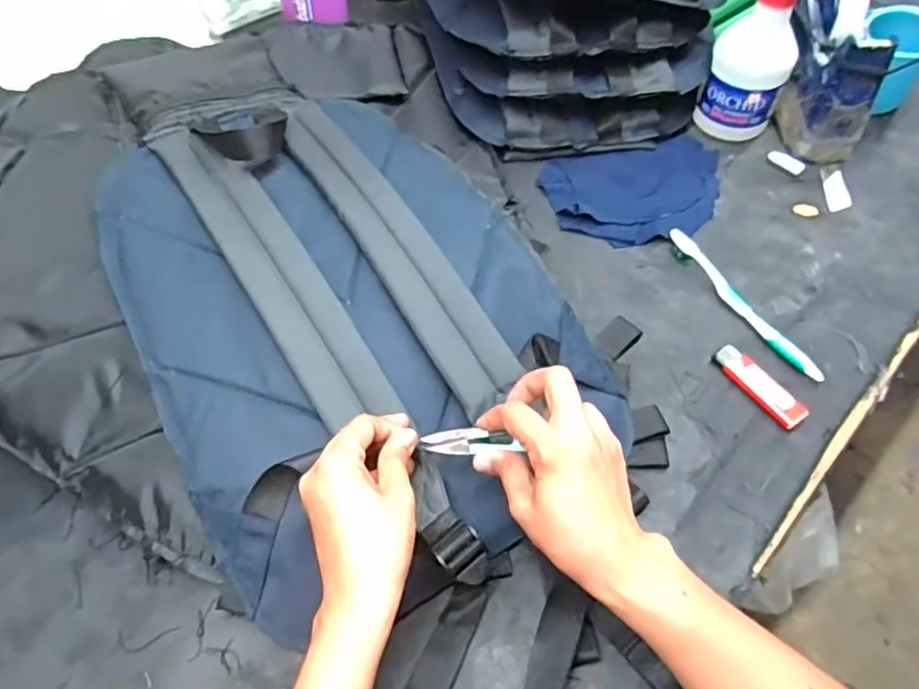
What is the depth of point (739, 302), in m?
0.543
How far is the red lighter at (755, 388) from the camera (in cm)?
50.7
